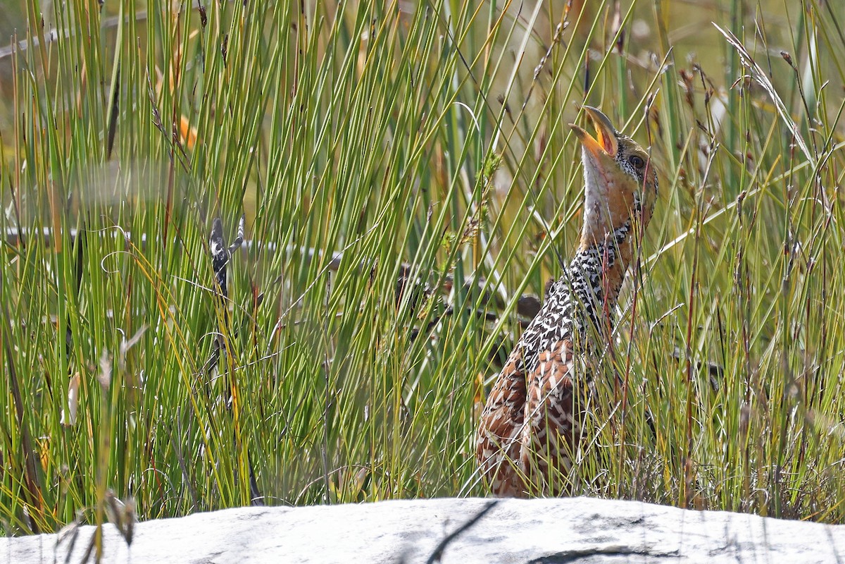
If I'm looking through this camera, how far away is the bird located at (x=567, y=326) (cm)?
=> 85.0 cm or so.
